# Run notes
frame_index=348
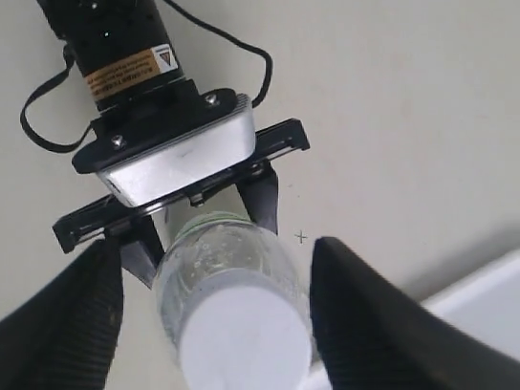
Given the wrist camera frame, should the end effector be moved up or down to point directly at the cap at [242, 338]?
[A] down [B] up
[A] down
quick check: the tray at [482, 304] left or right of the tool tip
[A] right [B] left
[A] right
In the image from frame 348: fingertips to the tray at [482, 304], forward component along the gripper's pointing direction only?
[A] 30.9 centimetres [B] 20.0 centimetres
[B] 20.0 centimetres
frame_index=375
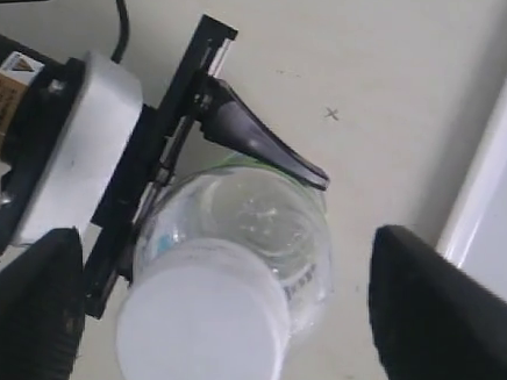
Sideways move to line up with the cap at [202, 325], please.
left: 0.6 centimetres
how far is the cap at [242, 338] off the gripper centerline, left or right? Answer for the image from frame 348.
right: 0.7 centimetres
